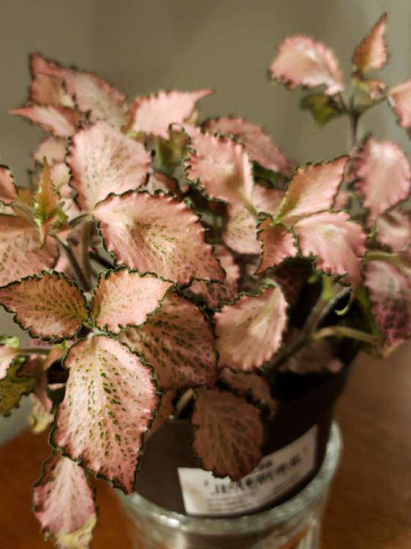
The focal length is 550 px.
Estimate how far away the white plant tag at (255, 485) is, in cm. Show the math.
Edge pixels: (182, 498), (315, 458)
Actual size: about 9.8 cm
Size in pixels = sqrt((315 - 182)^2 + (498 - 458)^2) = 139 px
Distance = focal length * actual size / size in pixels = 550 * 9.8 / 139 = 38.8 cm
